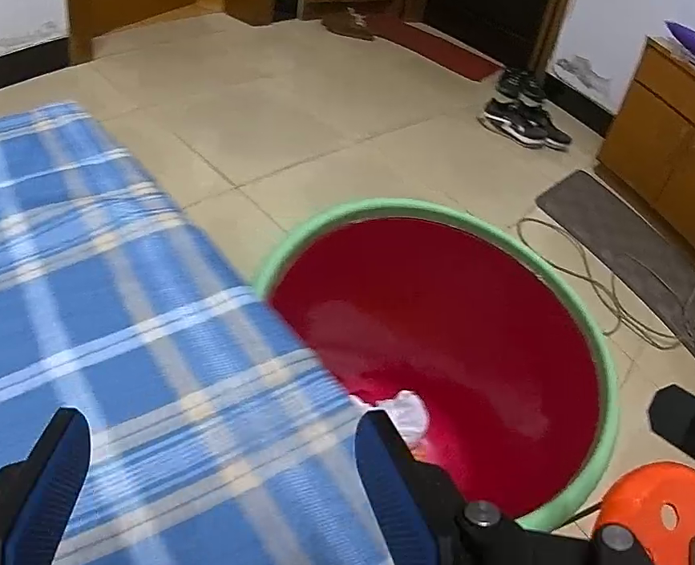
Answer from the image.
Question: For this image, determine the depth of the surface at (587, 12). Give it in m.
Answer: 1.88

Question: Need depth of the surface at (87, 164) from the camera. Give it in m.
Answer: 0.29

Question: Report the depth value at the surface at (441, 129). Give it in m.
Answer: 1.66

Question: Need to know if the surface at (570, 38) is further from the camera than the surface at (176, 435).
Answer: yes

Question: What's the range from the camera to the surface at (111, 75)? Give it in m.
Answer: 1.51

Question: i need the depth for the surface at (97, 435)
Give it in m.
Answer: 0.18

